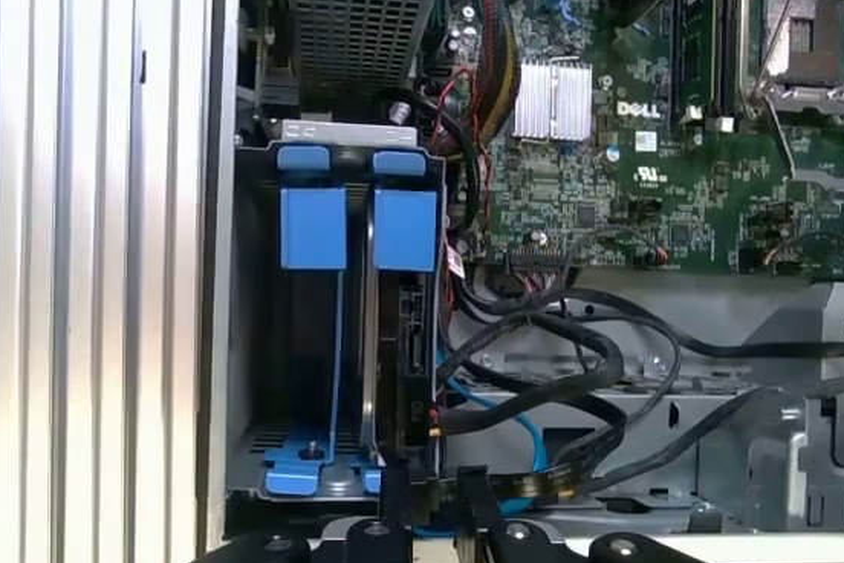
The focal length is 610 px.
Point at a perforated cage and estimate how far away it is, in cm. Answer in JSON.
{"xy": [361, 9], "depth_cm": 22.2}
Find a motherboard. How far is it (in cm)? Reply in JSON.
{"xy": [697, 149], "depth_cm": 35.3}
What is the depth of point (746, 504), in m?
0.234
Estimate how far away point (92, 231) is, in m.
0.336
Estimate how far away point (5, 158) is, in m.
0.329
